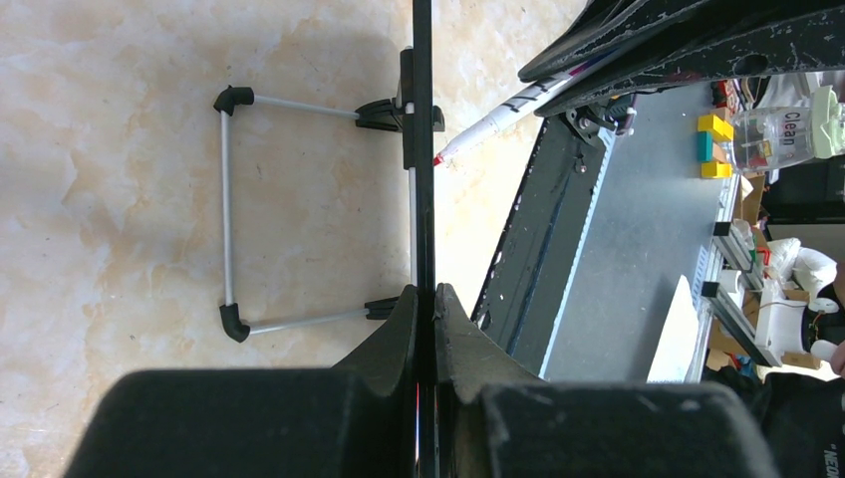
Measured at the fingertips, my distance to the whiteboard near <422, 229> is 3 cm.
